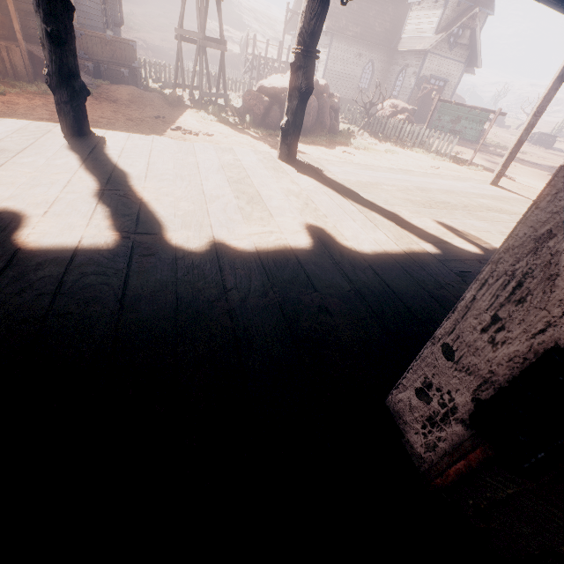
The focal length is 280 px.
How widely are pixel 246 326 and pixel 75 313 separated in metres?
0.72

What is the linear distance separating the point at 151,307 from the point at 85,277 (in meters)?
0.38

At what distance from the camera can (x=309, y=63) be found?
3.20 metres

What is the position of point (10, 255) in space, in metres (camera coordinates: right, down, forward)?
(-1.34, -0.13, 1.39)

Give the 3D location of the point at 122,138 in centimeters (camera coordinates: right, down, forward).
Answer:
(-186, -166, 327)

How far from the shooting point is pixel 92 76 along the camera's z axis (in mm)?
10742

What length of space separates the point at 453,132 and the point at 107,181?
1634 centimetres

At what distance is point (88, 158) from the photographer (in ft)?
8.54

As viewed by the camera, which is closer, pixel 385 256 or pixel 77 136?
pixel 385 256

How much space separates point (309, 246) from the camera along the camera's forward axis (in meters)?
2.05

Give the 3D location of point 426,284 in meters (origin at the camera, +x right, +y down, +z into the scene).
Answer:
(1.01, 0.02, 1.96)

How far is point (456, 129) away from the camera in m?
13.6

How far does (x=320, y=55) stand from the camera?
23656mm

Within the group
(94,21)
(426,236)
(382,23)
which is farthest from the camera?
(382,23)

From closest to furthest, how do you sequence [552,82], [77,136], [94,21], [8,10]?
[77,136] < [552,82] < [8,10] < [94,21]

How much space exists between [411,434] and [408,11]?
35.1 meters

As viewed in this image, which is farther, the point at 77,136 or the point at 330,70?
the point at 330,70

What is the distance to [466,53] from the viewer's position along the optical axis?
21.7 metres

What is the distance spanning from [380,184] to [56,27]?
374 centimetres

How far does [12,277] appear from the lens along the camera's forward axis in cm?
128

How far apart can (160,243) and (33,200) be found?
93cm

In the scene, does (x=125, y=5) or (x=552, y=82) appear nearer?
(x=552, y=82)

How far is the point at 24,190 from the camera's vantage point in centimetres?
192
